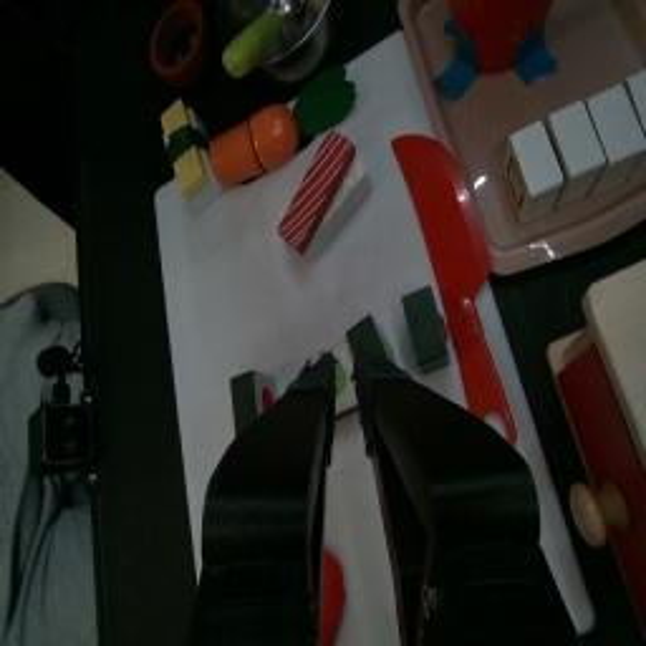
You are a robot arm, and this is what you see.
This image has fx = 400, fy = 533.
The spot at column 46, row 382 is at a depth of 0.627 metres.
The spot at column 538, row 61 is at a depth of 0.291 metres.
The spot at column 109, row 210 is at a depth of 0.437 metres.
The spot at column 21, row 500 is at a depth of 0.567 metres.
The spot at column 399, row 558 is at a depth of 0.102 metres.
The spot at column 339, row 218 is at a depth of 0.319 metres.
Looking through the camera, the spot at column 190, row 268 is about 0.380 metres away.
